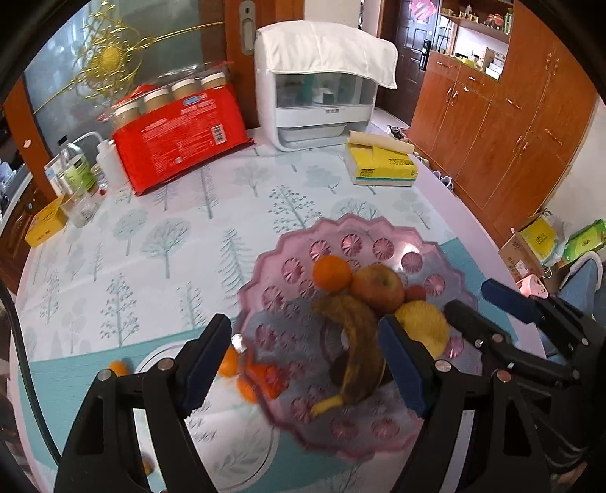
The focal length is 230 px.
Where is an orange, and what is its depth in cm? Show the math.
Location: (331, 272)
Edge pixels: (313, 266), (350, 282)
Size in pixels = √((350 - 313)² + (282 - 266)²) = 40 px
Actual size ≈ 4.5 cm
Distance from the camera = focal length · actual size / size in pixels = 230 · 4.5 / 40 = 25.9 cm
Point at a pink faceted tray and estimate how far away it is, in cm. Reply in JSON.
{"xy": [278, 325], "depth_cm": 24.5}
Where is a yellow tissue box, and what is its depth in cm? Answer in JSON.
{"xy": [373, 165], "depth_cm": 39.7}
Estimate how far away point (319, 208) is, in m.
0.393
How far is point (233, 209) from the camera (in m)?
0.387
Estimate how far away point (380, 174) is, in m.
0.412
